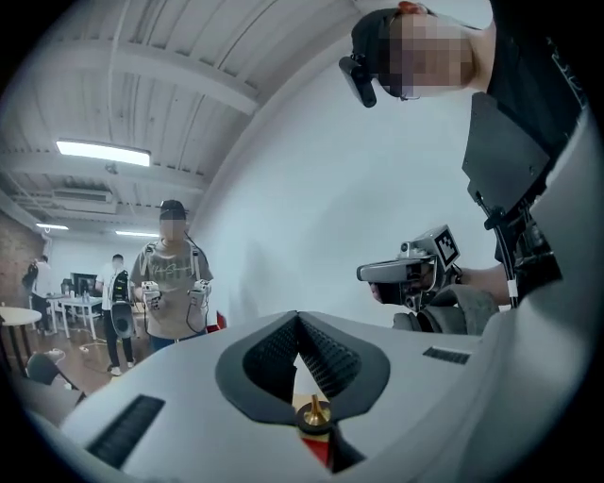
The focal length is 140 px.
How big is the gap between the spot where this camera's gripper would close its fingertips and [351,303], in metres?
0.541

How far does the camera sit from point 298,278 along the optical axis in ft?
2.537

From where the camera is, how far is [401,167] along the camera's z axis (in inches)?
18.19

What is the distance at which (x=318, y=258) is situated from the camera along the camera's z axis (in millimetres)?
699

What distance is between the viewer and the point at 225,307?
1.510 metres

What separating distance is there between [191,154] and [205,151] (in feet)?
0.831

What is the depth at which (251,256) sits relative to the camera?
1.136 m

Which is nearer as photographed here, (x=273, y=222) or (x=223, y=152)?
(x=273, y=222)

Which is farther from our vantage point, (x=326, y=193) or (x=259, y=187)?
(x=259, y=187)

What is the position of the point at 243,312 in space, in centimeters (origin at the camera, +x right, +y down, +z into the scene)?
(-51.8, 66.7, 117.8)

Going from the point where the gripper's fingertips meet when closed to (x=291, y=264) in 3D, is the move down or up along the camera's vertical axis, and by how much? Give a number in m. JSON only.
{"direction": "down", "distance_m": 0.088}

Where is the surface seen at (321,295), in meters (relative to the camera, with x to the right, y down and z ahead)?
(0.102, 0.271, 0.665)

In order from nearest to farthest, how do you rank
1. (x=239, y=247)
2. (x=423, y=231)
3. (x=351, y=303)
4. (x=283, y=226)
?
(x=423, y=231) → (x=351, y=303) → (x=283, y=226) → (x=239, y=247)

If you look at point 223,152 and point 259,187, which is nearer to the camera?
point 259,187

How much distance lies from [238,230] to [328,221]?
3.300ft

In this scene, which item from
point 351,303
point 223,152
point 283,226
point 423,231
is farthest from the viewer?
point 223,152

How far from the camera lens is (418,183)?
41.9 centimetres

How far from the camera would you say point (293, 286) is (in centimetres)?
79.8

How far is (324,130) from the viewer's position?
740 millimetres

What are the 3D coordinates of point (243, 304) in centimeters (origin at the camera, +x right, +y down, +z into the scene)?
(-52.6, 58.8, 119.3)

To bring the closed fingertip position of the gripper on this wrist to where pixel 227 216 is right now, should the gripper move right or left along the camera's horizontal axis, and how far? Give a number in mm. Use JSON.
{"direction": "left", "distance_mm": 873}

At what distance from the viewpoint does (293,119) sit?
3.111 feet

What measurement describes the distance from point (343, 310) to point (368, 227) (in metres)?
0.377

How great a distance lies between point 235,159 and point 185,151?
99.2 centimetres

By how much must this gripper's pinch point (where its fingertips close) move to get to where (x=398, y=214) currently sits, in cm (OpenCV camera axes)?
(36.3, -15.1, 36.1)

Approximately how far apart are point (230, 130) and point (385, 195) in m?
2.177

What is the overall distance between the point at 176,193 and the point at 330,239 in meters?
3.396
